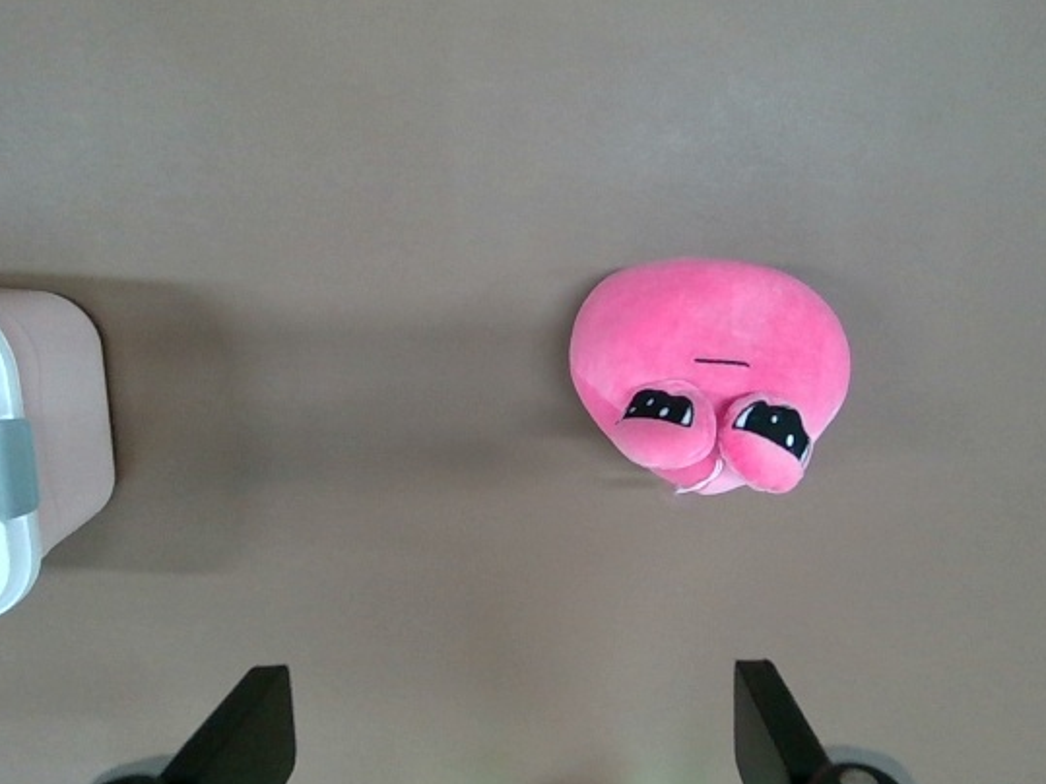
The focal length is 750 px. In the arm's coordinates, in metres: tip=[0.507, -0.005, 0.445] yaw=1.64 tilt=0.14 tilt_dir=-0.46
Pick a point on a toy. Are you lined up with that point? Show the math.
Toy: at (713, 350)
Spot straight below the gripper: (578, 368)
Offset right in the image ~ 0.085 m
Offset up in the image ~ 0.019 m
Image right, in the arm's axes = (cos(yaw), sin(yaw)) = (cos(1.64), sin(1.64)) = (-0.069, 0.998)
Image up, in the arm's axes = (-sin(yaw), cos(yaw)) = (-0.998, -0.069)
Move = offset right * image right + offset up * image up = 0.085 * (-0.069, 0.998) + 0.019 * (-0.998, -0.069) = (-0.025, 0.084) m
Target = tip + move = (0.507, -0.005) + (-0.025, 0.084) = (0.482, 0.079) m
Distance to move = sqrt((-0.025)**2 + 0.084**2) = 0.088 m
Lined up (within 0.02 m)? 0.088 >= 0.02, so no
